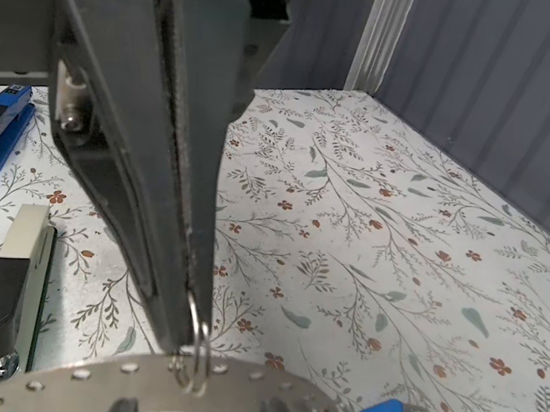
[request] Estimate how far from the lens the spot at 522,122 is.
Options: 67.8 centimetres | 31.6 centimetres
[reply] 67.8 centimetres
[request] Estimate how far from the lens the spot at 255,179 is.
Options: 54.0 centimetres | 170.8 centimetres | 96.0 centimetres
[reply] 54.0 centimetres
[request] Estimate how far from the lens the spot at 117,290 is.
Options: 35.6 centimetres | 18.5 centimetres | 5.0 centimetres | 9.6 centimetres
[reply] 35.6 centimetres
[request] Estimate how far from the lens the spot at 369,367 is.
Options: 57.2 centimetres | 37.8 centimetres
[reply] 37.8 centimetres
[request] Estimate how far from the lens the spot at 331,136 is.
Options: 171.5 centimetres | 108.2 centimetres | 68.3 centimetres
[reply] 68.3 centimetres
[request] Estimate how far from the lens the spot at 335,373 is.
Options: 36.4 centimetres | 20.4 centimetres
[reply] 36.4 centimetres
